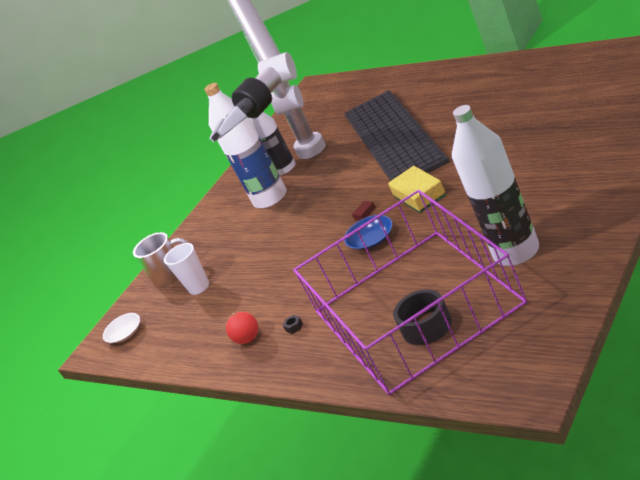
The range from the camera to the keyboard located at (394, 136) is 2.3 m.
The camera is separated from the cup located at (187, 268) by 2.1 m.
From where the picture was taken, the surface at (377, 12) is about 4.8 m away.
The front-to-back separation from the surface at (258, 188) back to the surface at (306, 420) is 0.4 m.
The distance separating the bottle located at (274, 143) and the cup located at (187, 268) is roughly 0.4 m.
Subtracting the depth of the surface at (162, 269) from that of the surface at (88, 427) gives 0.9 m.
Measured point to point, the keyboard located at (394, 136) and the surface at (162, 269) are 0.6 m apart.
